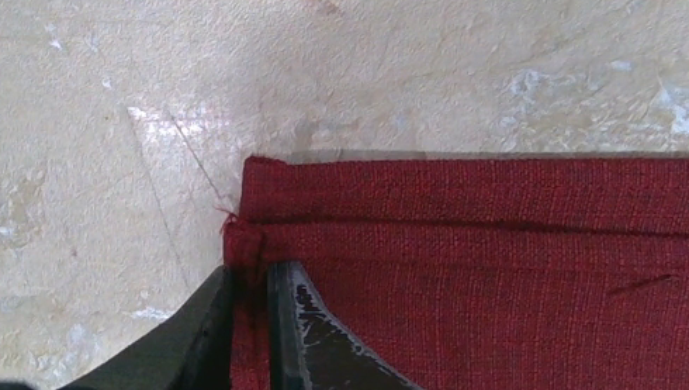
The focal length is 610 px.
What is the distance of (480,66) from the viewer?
137 millimetres

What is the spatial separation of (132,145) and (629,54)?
11.5 centimetres

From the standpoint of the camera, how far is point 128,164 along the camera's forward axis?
14.3 centimetres

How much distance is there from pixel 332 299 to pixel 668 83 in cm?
9.1

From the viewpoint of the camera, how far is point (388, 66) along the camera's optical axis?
0.14 metres

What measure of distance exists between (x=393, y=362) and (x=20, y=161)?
0.350 ft

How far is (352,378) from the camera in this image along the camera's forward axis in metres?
0.08

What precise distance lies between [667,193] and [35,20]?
0.497 feet

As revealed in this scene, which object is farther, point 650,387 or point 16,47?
point 650,387

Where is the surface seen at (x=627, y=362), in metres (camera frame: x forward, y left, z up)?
(0.158, -0.070, -0.042)

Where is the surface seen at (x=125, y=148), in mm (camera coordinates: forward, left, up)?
(142, 53, 11)

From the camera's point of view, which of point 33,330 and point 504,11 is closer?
point 504,11

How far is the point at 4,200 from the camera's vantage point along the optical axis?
0.477 feet

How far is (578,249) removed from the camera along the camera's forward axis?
0.15 meters

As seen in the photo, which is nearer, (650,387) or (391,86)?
(391,86)

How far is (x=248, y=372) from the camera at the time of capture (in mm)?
157

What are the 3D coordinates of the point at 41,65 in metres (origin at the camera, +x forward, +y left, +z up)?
(0.136, 0.072, 0.031)

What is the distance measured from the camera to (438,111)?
140 mm

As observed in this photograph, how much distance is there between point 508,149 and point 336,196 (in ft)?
0.14

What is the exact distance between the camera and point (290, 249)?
14.7 centimetres

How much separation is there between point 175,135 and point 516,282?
3.54 inches
